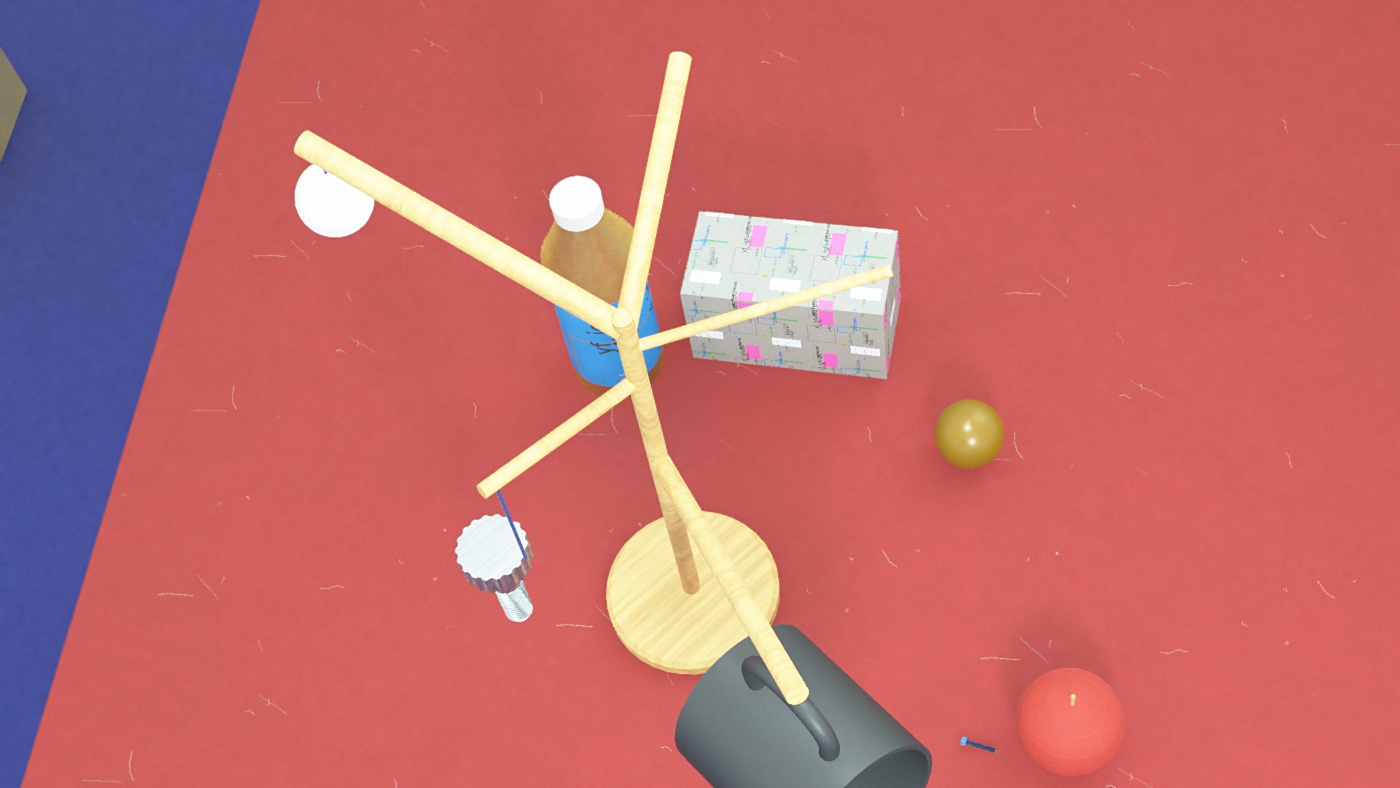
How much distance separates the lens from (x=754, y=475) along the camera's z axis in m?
1.30

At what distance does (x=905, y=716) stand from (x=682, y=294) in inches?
11.53

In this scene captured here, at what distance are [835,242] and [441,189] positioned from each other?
12.22 inches

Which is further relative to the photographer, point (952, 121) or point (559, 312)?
point (952, 121)

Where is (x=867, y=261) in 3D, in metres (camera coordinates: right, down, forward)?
(0.104, -0.082, 1.275)

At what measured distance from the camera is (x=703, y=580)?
1.25 meters

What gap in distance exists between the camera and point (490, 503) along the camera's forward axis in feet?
4.29

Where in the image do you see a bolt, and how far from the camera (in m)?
(497,563), 1.071 m

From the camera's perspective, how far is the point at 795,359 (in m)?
1.32

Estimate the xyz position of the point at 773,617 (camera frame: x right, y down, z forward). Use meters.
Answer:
(0.044, 0.135, 1.239)

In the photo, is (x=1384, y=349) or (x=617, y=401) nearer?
(x=617, y=401)

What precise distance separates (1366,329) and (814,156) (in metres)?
0.38

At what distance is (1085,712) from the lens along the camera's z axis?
1137 millimetres

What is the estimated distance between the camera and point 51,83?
264.9 centimetres

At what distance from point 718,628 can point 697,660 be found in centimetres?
2.4

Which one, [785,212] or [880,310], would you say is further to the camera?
[785,212]

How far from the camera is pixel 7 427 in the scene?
2387 mm

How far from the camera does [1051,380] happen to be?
4.292 ft
